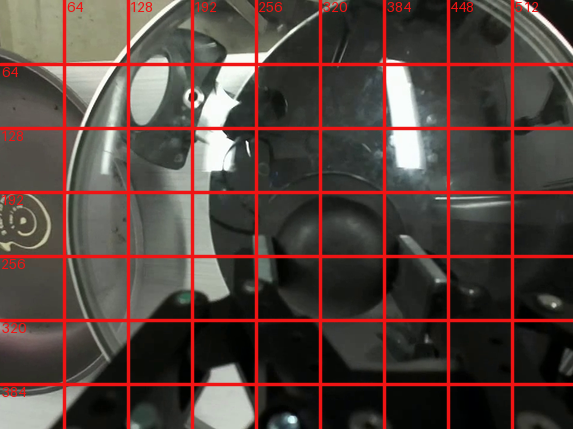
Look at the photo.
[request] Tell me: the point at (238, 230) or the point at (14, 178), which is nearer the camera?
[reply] the point at (238, 230)
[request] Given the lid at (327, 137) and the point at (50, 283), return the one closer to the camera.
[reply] the lid at (327, 137)
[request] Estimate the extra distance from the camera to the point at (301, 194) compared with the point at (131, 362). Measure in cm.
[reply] 8.7 cm
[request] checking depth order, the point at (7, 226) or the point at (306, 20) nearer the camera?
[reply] the point at (306, 20)
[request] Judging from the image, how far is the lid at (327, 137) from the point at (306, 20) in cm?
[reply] 5.7 cm
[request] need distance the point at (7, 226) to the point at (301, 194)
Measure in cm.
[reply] 37.7 cm
